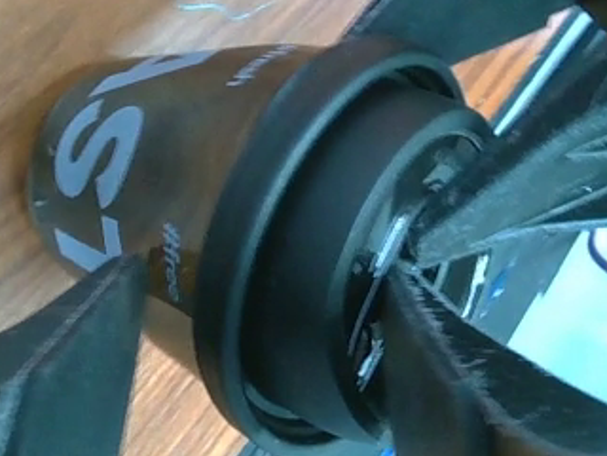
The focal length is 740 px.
[request] Out of point (74, 194) and point (232, 168), which is closer in?
A. point (74, 194)
B. point (232, 168)
[reply] B
[request] Need depth of point (283, 403) from the camera.
A. 3 cm
B. 5 cm
C. 8 cm
D. 14 cm
[reply] D
[request] I'd like the distance from the camera to point (304, 10).
A. 16 cm
B. 9 cm
C. 26 cm
D. 6 cm
[reply] C
